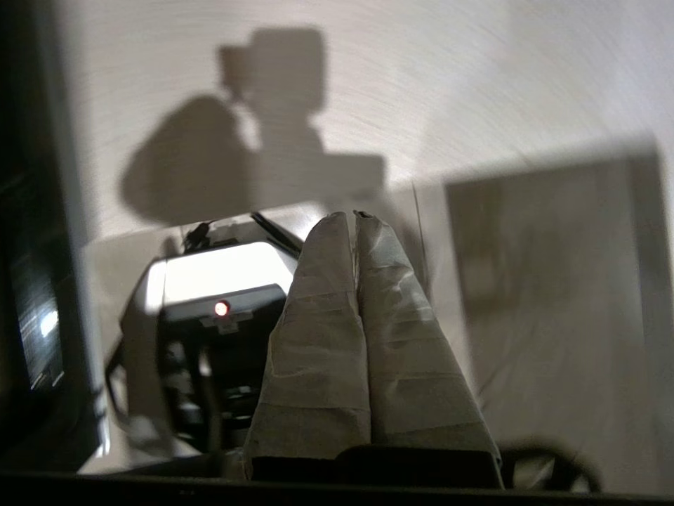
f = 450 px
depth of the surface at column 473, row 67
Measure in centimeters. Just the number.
29.7
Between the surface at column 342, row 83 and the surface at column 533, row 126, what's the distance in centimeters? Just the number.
12.8
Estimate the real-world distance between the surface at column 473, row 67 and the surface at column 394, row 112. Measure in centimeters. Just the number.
5.8
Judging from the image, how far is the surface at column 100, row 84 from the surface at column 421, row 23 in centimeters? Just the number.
21.7
